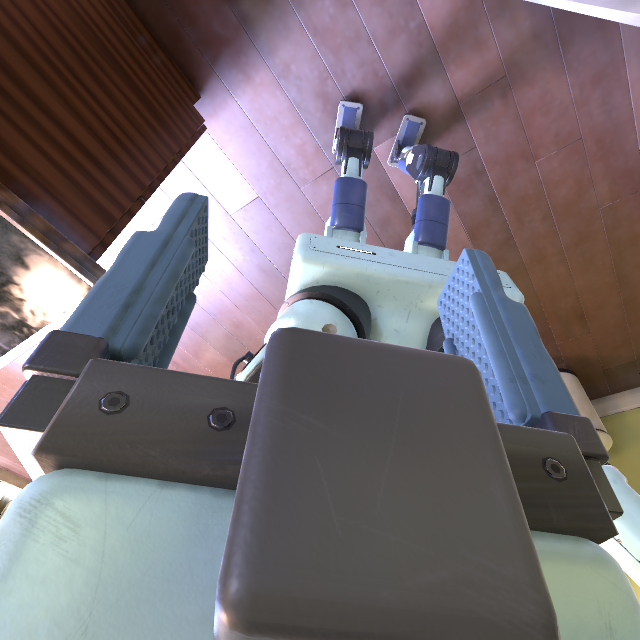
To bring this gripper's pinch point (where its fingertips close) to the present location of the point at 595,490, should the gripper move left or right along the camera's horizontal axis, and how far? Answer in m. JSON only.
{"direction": "right", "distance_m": 0.045}

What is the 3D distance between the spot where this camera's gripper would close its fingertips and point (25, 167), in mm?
689

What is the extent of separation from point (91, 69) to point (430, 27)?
0.864 m

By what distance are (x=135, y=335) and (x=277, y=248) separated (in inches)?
60.24

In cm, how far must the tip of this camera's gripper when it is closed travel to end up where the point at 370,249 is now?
52.2

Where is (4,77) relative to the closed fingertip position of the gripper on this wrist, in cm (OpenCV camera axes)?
(-52.0, -37.0, 50.0)

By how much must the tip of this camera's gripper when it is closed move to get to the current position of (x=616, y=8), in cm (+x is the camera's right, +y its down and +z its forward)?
(39.6, -39.5, 38.7)

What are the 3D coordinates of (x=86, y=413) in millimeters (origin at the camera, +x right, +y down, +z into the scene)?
(-37, 15, 65)

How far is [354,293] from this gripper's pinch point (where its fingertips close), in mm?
483

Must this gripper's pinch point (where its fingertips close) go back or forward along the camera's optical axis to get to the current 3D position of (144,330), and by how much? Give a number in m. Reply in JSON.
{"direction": "back", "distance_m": 0.062}

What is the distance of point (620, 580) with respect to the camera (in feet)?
0.200

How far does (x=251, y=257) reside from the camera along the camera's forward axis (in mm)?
1624

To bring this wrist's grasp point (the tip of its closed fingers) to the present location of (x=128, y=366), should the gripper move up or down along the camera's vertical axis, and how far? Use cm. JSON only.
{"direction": "down", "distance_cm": 3.4}

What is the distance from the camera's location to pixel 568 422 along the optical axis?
0.094 meters

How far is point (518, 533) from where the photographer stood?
0.041 m

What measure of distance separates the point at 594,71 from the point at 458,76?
379 millimetres

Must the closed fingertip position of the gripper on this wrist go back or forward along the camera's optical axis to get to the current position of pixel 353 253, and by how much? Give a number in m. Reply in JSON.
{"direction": "forward", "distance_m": 0.482}

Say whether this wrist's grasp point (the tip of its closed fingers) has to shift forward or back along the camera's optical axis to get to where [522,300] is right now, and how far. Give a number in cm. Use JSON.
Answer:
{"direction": "forward", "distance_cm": 48.6}

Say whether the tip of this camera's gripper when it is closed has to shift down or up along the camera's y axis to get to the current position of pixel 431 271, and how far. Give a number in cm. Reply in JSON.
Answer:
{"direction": "up", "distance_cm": 5.1}

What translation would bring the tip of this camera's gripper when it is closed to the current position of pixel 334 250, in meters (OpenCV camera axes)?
(0.018, -0.084, 0.477)
